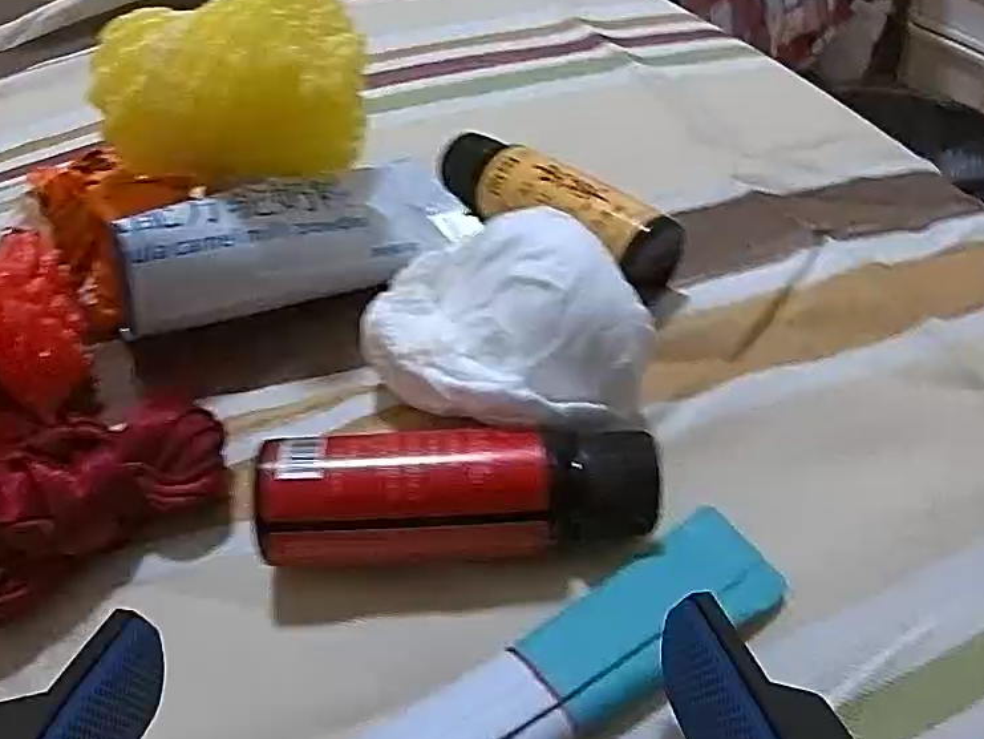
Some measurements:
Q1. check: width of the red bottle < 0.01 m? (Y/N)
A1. N.

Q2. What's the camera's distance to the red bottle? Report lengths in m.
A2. Around 0.136 m.

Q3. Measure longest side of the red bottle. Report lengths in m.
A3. Around 0.070 m.

